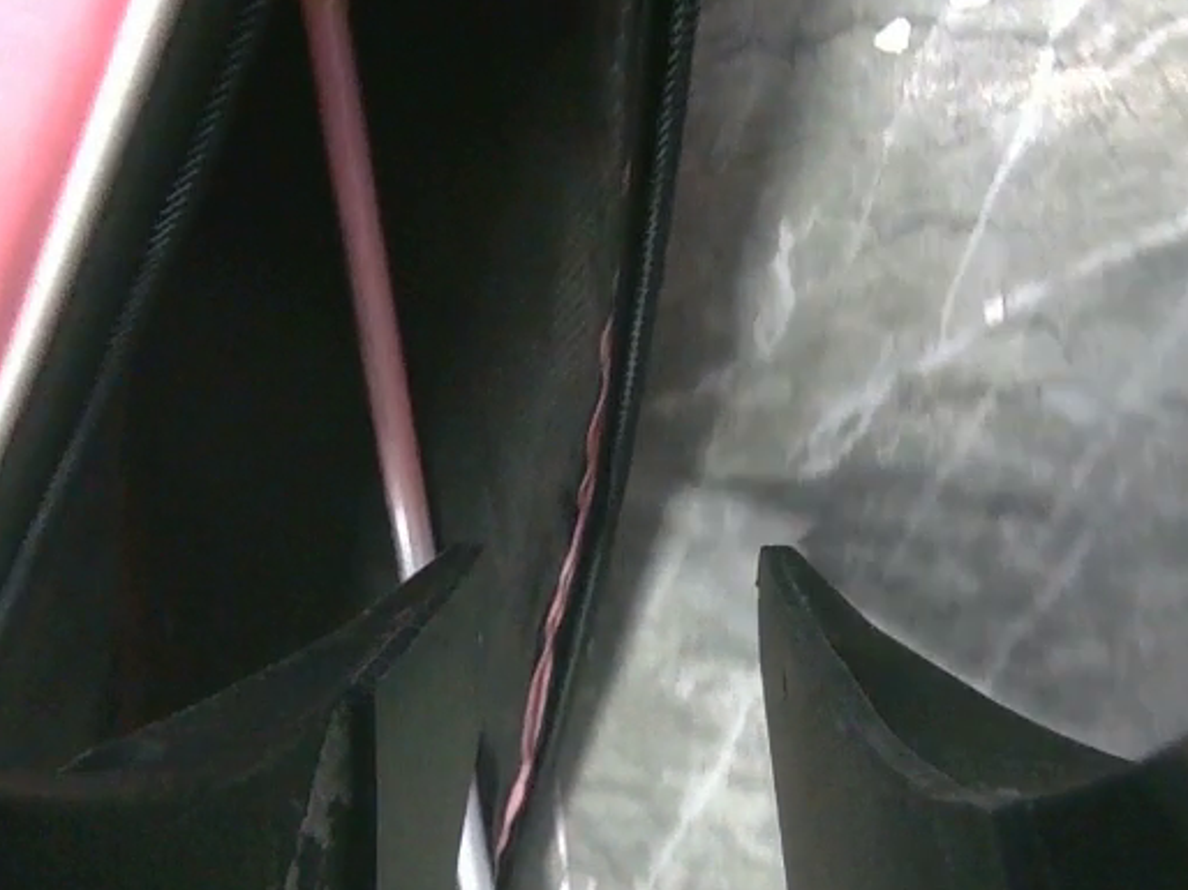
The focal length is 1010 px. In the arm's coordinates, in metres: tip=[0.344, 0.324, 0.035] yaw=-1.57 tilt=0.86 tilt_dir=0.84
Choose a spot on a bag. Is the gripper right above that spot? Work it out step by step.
Bag: at (188, 720)
Spot straight below the gripper: (708, 519)
Offset right in the image ≈ 0.017 m, ignoring height (the point only appears left of the landing spot because of the viewpoint)
Offset up in the image ≈ 0.018 m, ignoring height (the point only appears below the landing spot because of the viewpoint)
Image right, in the arm's axes = (cos(yaw), sin(yaw)) = (cos(-1.57), sin(-1.57)) = (0.001, -1.000)
Image up, in the arm's axes = (-sin(yaw), cos(yaw)) = (1.000, 0.001)
Move = offset right × image right + offset up × image up = 0.017 × (0.001, -1.000) + 0.018 × (1.000, 0.001) = (0.018, -0.017) m
New position = tip + move = (0.344, 0.324) + (0.018, -0.017) = (0.362, 0.307) m
Distance to move = √(0.018² + (-0.017)²) = 0.025 m
Lined up (within 0.02 m)? 0.025 ≥ 0.02, so no
